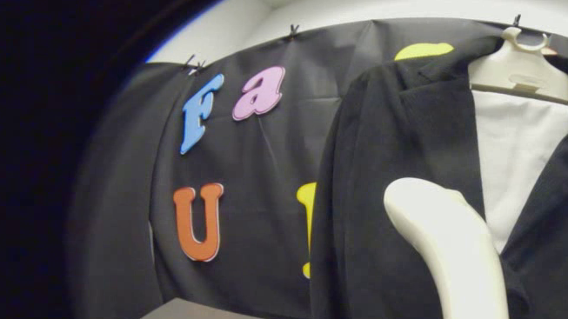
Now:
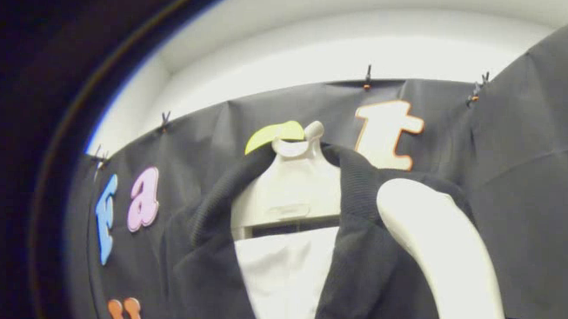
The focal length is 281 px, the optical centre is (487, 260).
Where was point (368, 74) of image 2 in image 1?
[516, 21]
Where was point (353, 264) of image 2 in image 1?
out of view
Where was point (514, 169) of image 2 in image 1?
out of view
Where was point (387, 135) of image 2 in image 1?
hidden
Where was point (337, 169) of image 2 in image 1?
[561, 71]
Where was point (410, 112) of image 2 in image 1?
hidden
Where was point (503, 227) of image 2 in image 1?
out of view
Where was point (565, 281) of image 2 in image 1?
out of view
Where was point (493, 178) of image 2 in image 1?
out of view
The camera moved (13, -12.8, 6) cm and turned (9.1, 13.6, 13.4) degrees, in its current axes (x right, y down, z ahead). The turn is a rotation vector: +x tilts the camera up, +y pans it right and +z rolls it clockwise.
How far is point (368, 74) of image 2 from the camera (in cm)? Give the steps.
In image 1: (516, 21)
Lens distortion: too large to triangulate
Depth by eye ≈ 63.4 cm
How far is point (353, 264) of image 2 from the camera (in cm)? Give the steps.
In image 1: out of view, so can't triangulate
Depth by eye ≈ 22.7 cm
